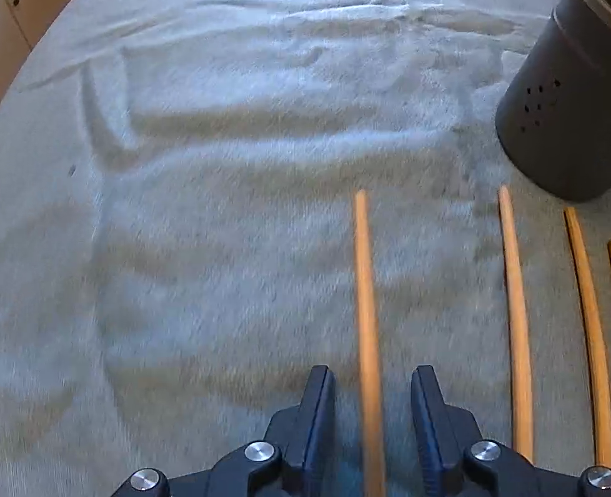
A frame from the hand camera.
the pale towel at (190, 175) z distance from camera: 16.5 cm
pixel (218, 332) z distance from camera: 13.5 cm
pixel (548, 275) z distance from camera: 13.9 cm
